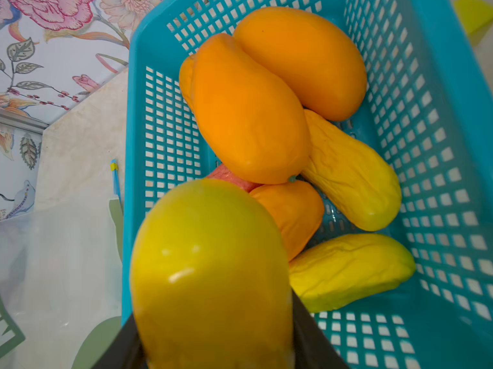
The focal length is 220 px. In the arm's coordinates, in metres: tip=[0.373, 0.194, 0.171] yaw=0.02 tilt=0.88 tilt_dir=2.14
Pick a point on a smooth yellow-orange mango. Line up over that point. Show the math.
Smooth yellow-orange mango: at (209, 275)
Going straight down, the gripper lands at: (295, 270)
Gap right in the image ≈ 0.017 m, after correcting for the viewing angle (in raw pixels, the point is left of the landing spot)
Gap up in the image ≈ 0.016 m, after correcting for the viewing angle (in raw pixels, the point is below the landing spot)
Image right, in the arm's axes = (cos(yaw), sin(yaw)) = (cos(0.02), sin(0.02)) = (1.000, 0.020)
Image up, in the arm's axes = (-sin(yaw), cos(yaw)) = (-0.020, 1.000)
Move = gap right × image right + gap up × image up = 0.017 × (1.000, 0.020) + 0.016 × (-0.020, 1.000) = (0.017, 0.016) m
Goal = tip + move = (0.373, 0.194) + (0.017, 0.016) = (0.390, 0.210) m
Distance to move = √(0.017² + 0.016²) = 0.023 m
Lined up before the move (within 0.02 m)? 0.023 ≥ 0.02, so no
